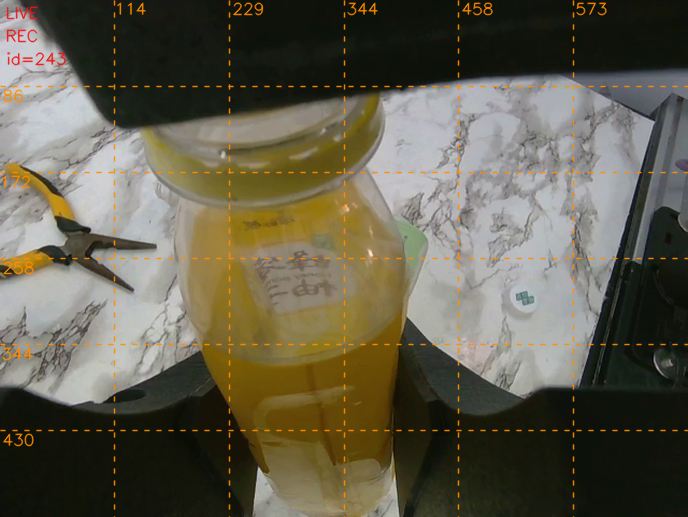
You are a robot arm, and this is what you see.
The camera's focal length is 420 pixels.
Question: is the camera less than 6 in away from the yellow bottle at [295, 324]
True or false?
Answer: true

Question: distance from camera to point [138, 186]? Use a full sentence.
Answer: The range from the camera to point [138, 186] is 15 in.

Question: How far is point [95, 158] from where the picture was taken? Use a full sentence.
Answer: The camera sees point [95, 158] at a depth of 16 in.

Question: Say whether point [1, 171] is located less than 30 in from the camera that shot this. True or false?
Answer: true

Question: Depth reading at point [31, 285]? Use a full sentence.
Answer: Measured from the camera, point [31, 285] is 13 in away.

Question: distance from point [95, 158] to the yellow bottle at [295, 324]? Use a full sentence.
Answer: distance from point [95, 158] to the yellow bottle at [295, 324] is roughly 16 in

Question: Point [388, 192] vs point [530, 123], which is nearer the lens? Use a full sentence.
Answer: Looking at point [388, 192] and point [530, 123], what sits nearer the lens is point [388, 192].

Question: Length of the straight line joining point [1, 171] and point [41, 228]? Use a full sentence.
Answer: A string stretched from point [1, 171] to point [41, 228] would measure 3 in.

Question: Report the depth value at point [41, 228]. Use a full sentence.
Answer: Measured from the camera, point [41, 228] is 14 in away.

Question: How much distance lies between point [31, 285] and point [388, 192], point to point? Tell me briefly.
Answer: Straight-line distance, point [31, 285] to point [388, 192]: 13 in.

